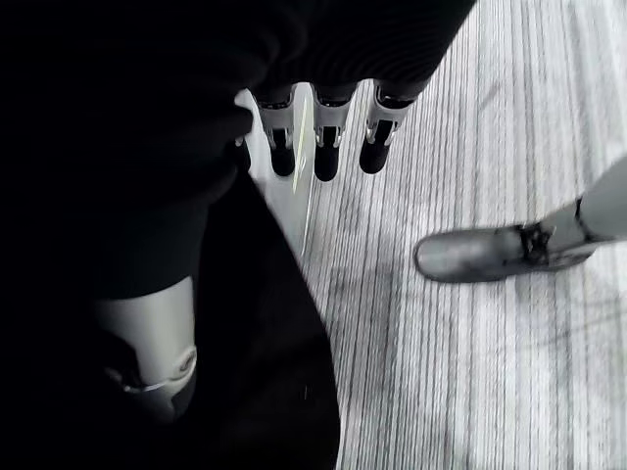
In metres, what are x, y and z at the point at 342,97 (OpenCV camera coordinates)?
(0.017, -0.059, 0.121)

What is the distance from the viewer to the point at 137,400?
0.248 ft

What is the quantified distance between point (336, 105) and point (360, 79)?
0.140ft

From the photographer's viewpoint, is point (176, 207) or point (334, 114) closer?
point (176, 207)

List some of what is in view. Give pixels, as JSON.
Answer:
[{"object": "black laundry", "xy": [265, 324]}]

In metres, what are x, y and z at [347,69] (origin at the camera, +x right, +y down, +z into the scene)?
(0.013, -0.048, 0.082)

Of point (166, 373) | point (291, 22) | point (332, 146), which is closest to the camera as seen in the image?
point (291, 22)

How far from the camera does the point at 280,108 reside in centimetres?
14.3

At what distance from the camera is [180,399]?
8.5 cm

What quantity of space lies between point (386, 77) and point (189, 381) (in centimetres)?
10.1

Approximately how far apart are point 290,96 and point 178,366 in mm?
106

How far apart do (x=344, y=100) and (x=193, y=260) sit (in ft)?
0.317

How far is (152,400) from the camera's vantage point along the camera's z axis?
0.078 m

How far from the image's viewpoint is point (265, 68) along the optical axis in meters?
0.061

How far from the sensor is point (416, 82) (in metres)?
0.090

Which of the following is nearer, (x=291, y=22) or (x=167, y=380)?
(x=291, y=22)

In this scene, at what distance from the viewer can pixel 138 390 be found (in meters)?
0.074

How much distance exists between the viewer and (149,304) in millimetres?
64
